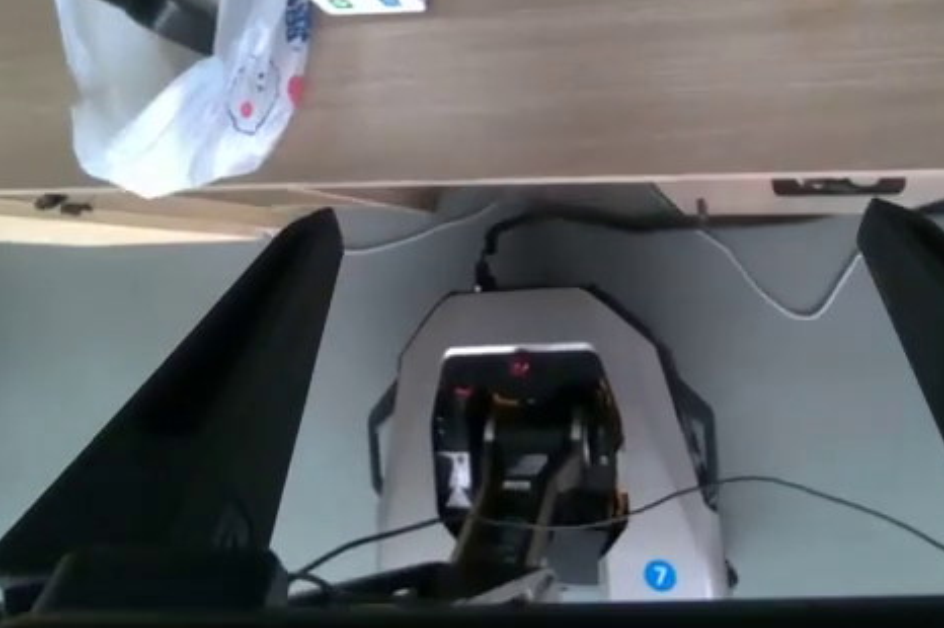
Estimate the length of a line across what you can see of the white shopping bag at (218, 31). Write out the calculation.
Actual size ≈ 21.0 cm
Edge pixels: (65, 52), (308, 19)
Size in the image = √((308 − 65)² + (52 − 19)²) = 245 px
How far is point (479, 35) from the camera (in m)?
0.534
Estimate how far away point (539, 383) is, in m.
1.147
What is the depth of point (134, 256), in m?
1.493
